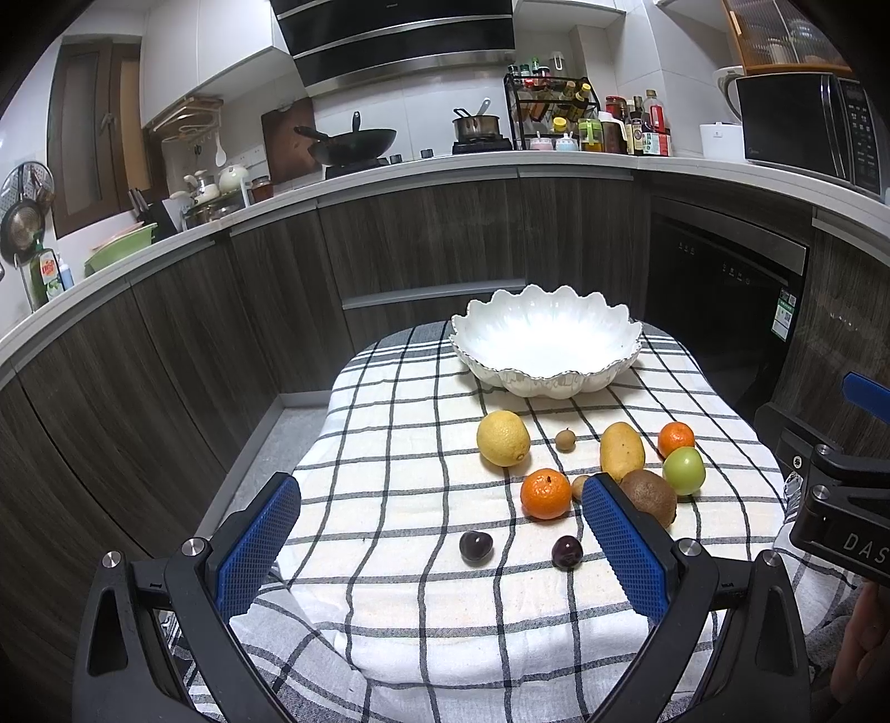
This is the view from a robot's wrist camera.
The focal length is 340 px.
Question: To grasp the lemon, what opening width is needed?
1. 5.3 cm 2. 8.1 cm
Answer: 1

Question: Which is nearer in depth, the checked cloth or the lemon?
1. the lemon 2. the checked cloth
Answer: 2

